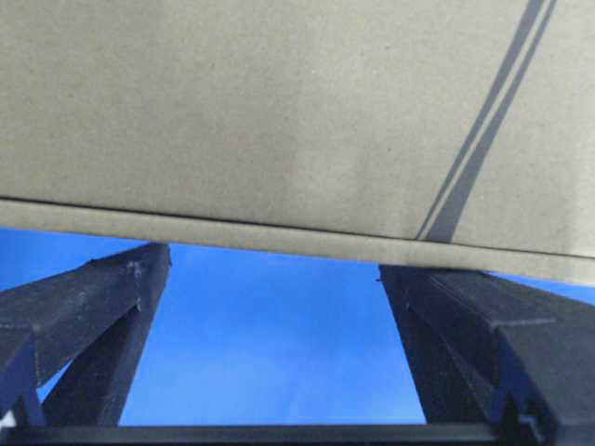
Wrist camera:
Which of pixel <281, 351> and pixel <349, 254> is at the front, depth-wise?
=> Pixel <349, 254>.
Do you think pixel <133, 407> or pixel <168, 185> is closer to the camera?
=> Pixel <168, 185>.
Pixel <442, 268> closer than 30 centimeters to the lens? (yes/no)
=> Yes.
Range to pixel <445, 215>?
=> 12.0 centimeters.
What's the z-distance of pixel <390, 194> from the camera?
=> 11.8 centimeters.
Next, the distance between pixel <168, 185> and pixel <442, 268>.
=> 5.8 centimeters.
